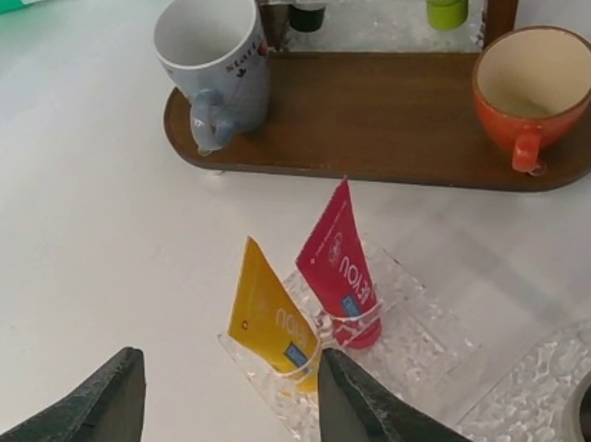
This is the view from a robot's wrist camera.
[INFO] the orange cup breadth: 64 mm
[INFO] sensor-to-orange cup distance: 349 mm
